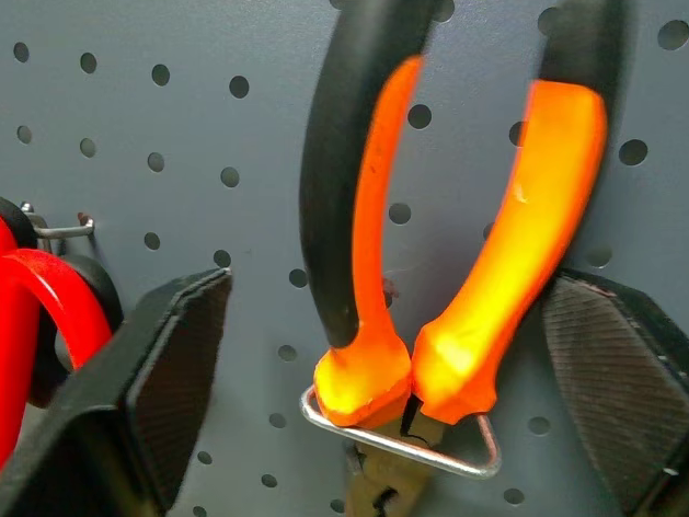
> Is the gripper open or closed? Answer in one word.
Open
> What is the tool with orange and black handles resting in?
It is resting in a metal wire holder in front of the board.
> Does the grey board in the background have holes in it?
Yes, the grey board has rows of round holes.
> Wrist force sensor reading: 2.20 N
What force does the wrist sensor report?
The wrist force sensor reports 2.20 N.
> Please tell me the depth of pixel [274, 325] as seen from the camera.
13.9 cm
